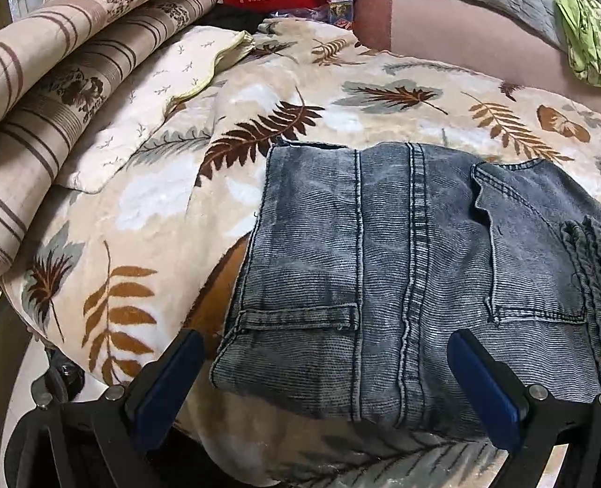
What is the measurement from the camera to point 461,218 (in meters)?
0.152

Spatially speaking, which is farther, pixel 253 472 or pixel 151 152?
pixel 151 152

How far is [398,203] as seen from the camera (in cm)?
16.1

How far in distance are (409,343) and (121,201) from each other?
269mm

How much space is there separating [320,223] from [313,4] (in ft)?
2.189

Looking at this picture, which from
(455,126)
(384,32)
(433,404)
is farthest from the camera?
(384,32)

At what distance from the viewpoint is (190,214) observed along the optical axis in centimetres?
19.3

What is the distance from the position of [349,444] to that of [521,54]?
74.9 centimetres

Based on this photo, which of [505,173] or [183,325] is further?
[505,173]

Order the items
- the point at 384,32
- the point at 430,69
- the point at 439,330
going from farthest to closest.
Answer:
the point at 384,32 → the point at 430,69 → the point at 439,330

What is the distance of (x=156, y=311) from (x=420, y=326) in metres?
0.159

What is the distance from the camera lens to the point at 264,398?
113 millimetres

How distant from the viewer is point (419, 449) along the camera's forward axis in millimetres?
115

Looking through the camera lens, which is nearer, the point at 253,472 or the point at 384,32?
the point at 253,472

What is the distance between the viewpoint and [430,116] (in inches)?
11.55

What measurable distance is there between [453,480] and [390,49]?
2.396 ft

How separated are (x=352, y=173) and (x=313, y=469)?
0.595 ft

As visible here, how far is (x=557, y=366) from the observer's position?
9.7 cm

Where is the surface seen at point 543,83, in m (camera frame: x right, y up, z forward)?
(0.542, 0.376, 0.400)

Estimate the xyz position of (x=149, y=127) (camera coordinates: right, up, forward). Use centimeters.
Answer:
(-20.3, 15.4, 32.3)

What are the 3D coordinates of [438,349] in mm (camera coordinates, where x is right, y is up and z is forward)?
(61, -47, 111)

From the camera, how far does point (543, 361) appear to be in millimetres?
100

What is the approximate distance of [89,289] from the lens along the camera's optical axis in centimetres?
18.8
